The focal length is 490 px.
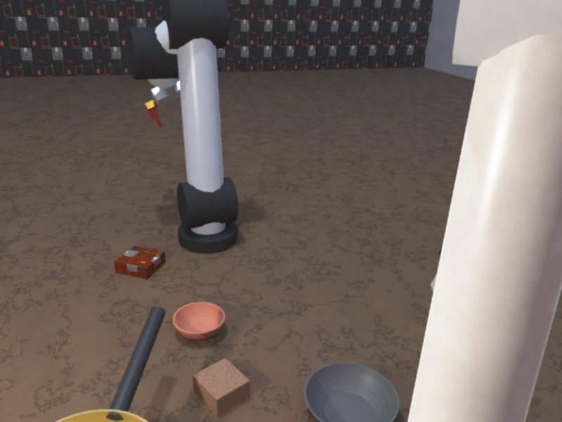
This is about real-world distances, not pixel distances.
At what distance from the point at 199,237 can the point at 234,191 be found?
0.130 metres

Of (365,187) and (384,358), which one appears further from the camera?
(365,187)

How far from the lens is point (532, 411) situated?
724 mm

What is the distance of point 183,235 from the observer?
1109 mm

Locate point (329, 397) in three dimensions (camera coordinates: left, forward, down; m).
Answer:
(-0.072, 0.729, 0.275)

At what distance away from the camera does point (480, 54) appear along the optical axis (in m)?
0.246

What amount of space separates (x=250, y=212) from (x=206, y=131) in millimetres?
330

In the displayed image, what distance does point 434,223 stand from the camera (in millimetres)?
1294

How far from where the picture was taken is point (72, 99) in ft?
7.961

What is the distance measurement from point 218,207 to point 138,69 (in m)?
0.329

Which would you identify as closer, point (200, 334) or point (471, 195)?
point (471, 195)

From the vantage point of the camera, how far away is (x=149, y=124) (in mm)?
2060

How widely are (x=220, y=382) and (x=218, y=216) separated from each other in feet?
1.487

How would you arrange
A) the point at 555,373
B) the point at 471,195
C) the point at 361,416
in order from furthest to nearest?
1. the point at 555,373
2. the point at 361,416
3. the point at 471,195

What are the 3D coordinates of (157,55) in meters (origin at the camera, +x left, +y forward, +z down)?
(0.253, 1.005, -0.317)

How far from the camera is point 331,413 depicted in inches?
27.57

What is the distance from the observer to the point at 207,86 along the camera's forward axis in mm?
1018
